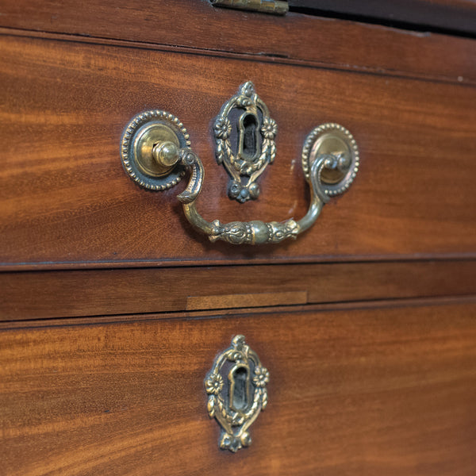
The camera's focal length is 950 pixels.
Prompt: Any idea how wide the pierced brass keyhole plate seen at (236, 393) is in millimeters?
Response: 28

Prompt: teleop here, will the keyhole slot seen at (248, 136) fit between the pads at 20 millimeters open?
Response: yes

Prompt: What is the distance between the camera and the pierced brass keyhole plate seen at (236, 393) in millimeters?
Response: 448

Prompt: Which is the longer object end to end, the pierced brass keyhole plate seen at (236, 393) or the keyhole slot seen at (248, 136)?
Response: pierced brass keyhole plate

